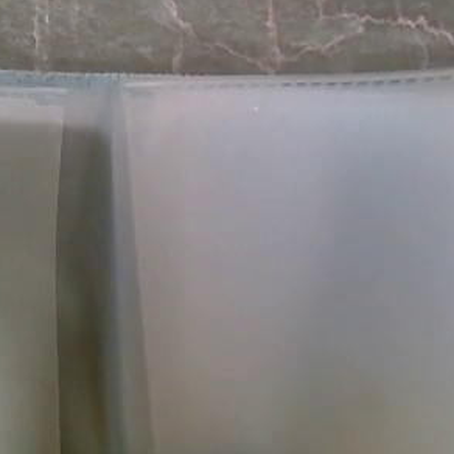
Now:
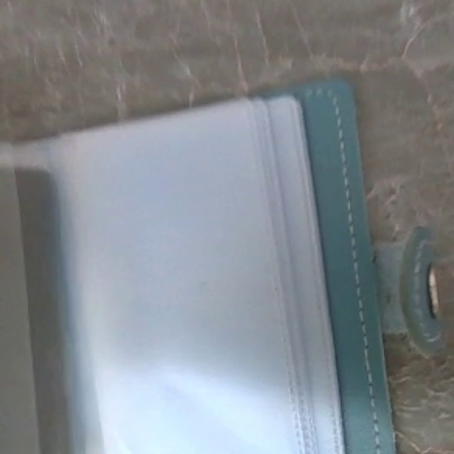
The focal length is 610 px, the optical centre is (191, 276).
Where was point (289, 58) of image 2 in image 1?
[362, 14]
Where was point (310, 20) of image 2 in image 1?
out of view
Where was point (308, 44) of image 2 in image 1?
out of view
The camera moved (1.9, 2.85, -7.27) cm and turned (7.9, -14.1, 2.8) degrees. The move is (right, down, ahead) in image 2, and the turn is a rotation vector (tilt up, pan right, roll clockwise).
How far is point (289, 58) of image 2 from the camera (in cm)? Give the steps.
Match in image 1: (362, 14)
Lens distortion: small
Without the rotation = (362, 14) rotated by (-7.9, 14.1, -2.8) degrees = (513, 76)
Parallax in x = 513 - 289 = 224 px
Pixels from centre = 513 - 191 = 322 px
Depth = (focal length · move right - pixels from centre · move ahead) / parallax = (610 · 1.9 - 322 · (-7.27)) / 224 = (1159 - (-2340.94)) / 224 = 3499.94 / 224 = 15.6 cm
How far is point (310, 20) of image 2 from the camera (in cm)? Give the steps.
Match in image 1: out of view, so can't triangulate
Estimated depth ≈ 15.5 cm
